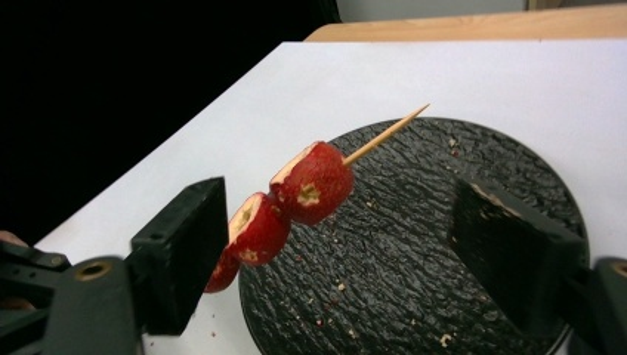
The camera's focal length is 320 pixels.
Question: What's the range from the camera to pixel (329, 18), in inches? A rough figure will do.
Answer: Maybe 49 in.

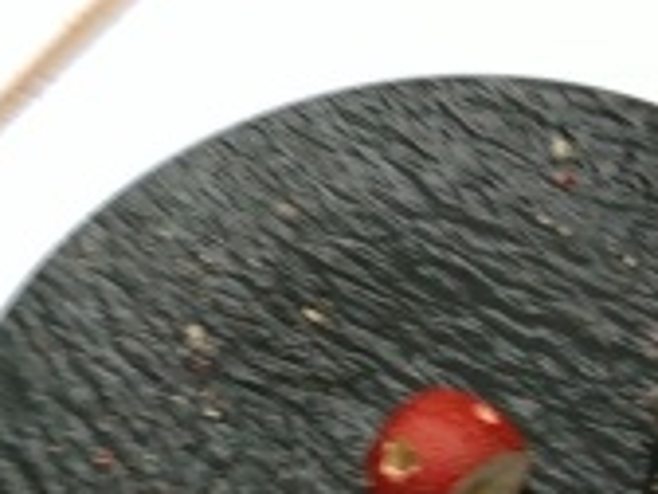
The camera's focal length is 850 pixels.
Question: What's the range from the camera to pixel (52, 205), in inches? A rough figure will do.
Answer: Maybe 12 in.

